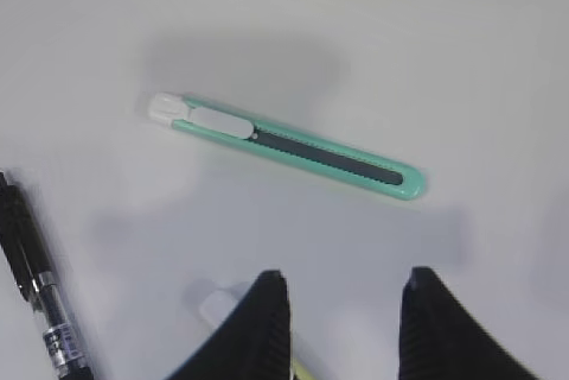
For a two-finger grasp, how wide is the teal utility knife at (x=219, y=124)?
It measures about 1.5 centimetres.
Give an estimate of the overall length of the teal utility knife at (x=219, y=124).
Around 12.9 centimetres, longest side.
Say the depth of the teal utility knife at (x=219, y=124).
Depth: 26.1 centimetres.
